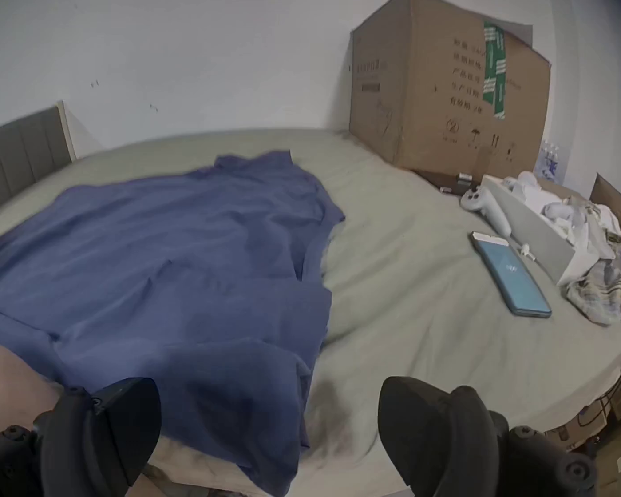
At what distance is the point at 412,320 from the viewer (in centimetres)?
20.9

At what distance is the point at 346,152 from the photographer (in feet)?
2.32

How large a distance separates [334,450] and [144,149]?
108.3cm

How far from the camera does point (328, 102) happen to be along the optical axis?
1.05 m

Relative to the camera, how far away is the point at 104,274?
0.23 meters

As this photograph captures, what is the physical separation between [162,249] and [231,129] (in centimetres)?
101.0

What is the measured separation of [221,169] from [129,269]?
29.4cm

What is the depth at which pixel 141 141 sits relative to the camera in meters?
1.01

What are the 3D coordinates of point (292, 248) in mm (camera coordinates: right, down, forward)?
(-19, -1, 273)

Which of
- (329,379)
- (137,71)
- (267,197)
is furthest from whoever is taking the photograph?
(137,71)

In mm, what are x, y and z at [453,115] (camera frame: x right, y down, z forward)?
(386, -348, 546)

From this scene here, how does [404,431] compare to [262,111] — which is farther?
[262,111]

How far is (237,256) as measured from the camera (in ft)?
0.84

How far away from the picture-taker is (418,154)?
61.2 centimetres

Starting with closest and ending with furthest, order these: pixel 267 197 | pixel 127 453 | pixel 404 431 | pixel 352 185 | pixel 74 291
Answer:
pixel 127 453 < pixel 404 431 < pixel 74 291 < pixel 267 197 < pixel 352 185

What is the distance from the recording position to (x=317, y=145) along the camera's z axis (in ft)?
2.48

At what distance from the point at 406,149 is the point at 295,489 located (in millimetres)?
691

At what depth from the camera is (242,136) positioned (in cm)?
88.3

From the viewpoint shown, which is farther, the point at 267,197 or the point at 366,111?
the point at 366,111

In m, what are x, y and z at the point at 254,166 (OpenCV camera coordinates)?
(-0.108, -0.168, 0.485)

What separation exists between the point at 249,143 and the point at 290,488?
32.67 inches

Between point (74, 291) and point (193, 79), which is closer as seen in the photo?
point (74, 291)

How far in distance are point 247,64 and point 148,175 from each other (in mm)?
782
